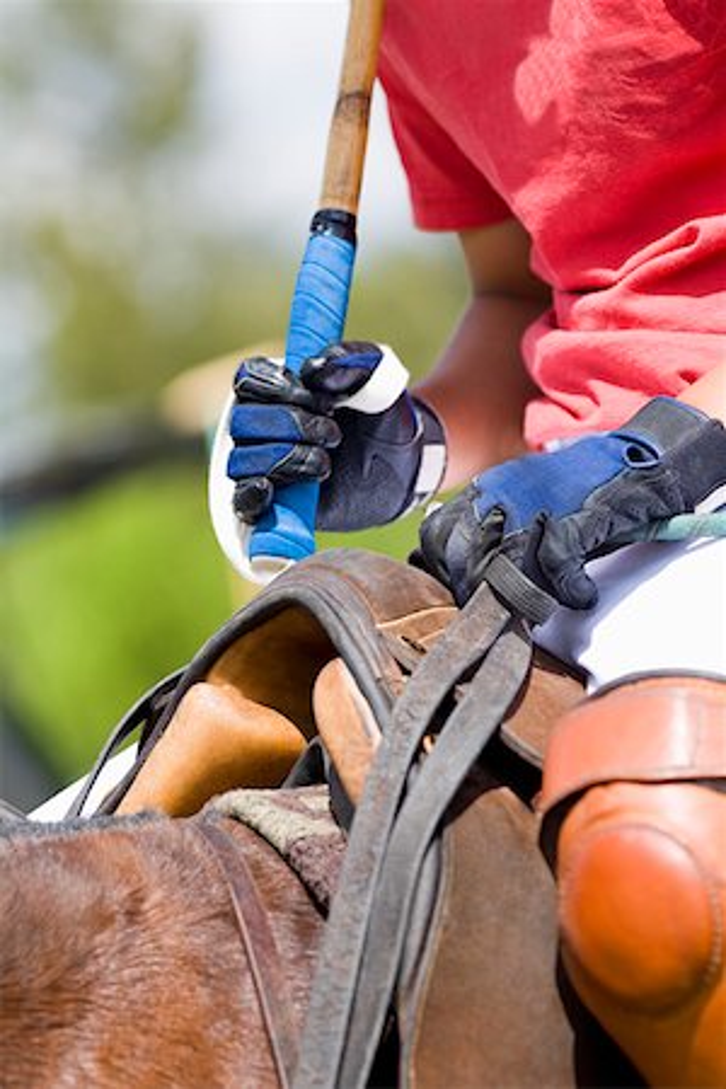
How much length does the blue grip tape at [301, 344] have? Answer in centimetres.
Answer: 18.4 cm
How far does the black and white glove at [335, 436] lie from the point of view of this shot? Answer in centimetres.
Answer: 146.3 cm
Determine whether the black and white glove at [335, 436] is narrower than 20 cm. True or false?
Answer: true
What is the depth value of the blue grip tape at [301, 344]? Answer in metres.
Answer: 1.470 m
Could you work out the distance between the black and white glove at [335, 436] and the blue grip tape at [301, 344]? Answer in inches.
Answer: 2.2 in
